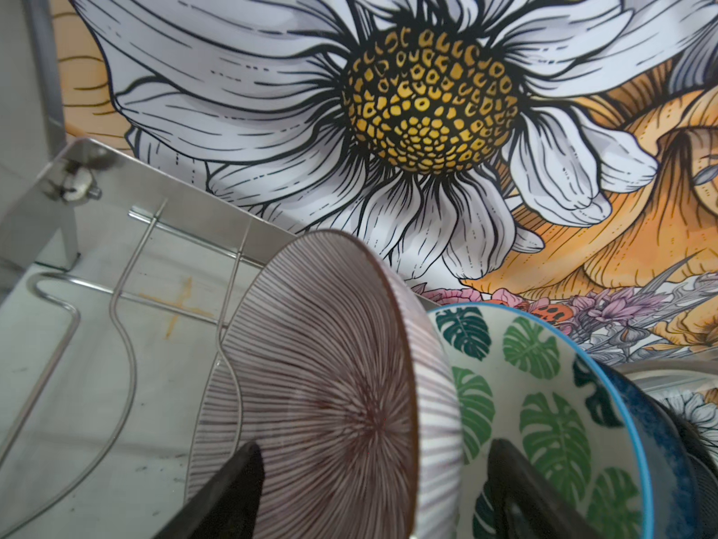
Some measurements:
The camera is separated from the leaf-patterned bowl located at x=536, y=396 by 14.0 cm.
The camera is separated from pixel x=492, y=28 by 15.0 cm.
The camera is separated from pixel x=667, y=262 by 27.1 cm.
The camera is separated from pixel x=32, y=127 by 9.6 cm.
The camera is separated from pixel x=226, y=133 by 19.8 cm.
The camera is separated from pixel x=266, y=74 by 17.2 cm.
